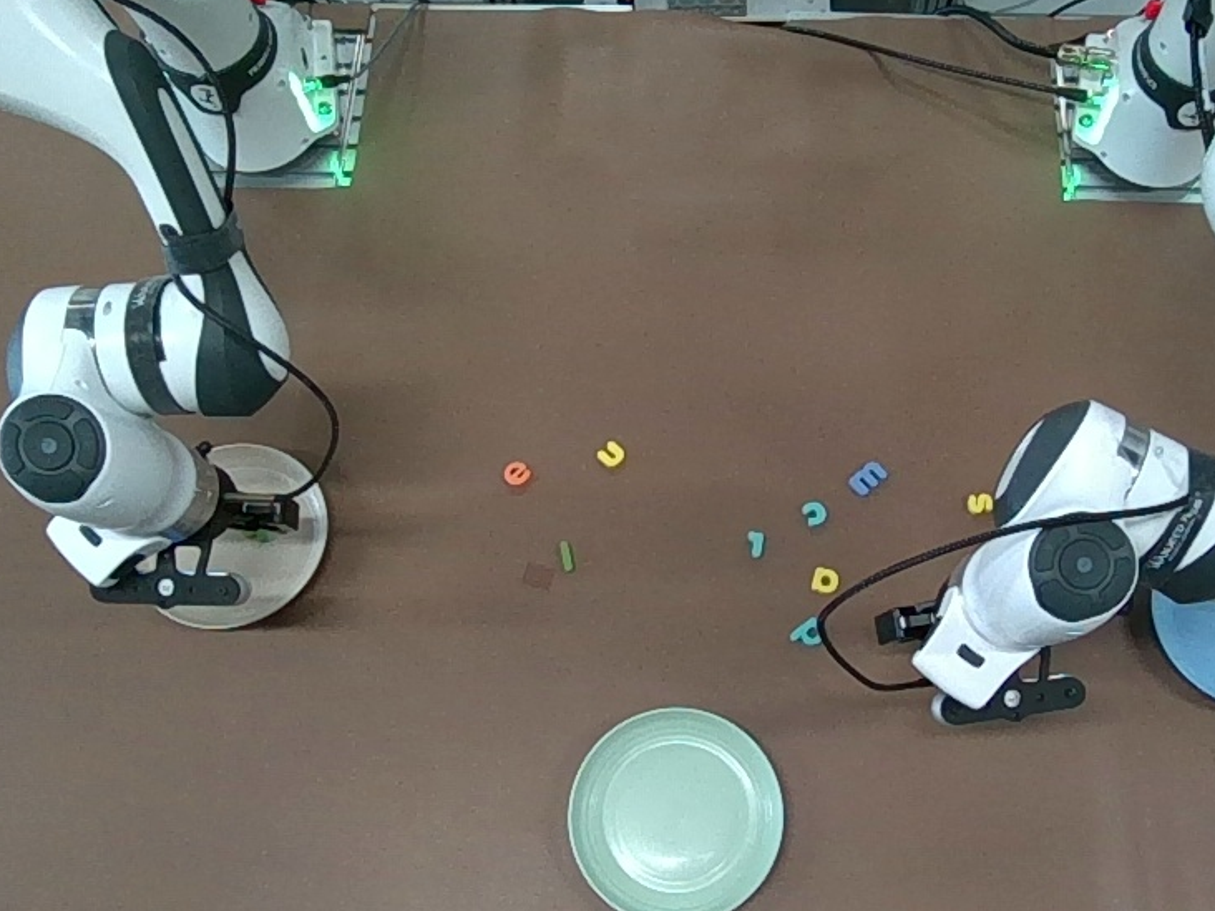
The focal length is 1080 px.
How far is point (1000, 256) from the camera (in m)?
1.238
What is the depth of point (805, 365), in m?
1.187
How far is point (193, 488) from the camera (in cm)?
83.9
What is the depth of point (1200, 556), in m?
0.732
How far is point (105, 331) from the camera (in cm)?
75.1
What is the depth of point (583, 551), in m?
1.120
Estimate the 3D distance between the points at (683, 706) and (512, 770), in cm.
17.6
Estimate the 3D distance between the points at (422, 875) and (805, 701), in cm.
40.1
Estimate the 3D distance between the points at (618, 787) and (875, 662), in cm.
28.2
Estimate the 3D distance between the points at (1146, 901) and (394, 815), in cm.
70.6
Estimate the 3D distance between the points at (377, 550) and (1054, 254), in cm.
81.8
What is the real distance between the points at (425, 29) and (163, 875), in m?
1.020
